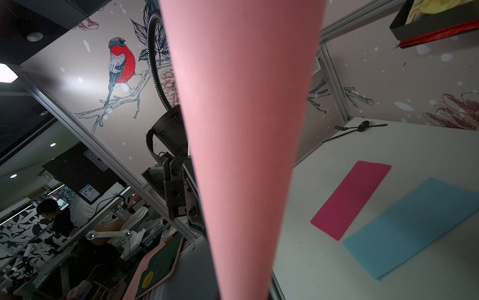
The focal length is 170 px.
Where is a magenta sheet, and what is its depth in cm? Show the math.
Pixel: (350, 199)
Edge pixels: (324, 231), (373, 163)
Apparent size = sqrt((373 - 324)^2 + (231 - 163)^2) = 84 px
Actual size: about 29.6 cm
Depth = focal length * actual size / apparent size = 170 * 29.6 / 84 = 59.9 cm
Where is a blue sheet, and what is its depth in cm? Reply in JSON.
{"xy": [414, 234], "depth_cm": 39.5}
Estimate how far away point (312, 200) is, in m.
0.636
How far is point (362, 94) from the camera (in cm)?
78.3
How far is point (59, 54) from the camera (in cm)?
59.7
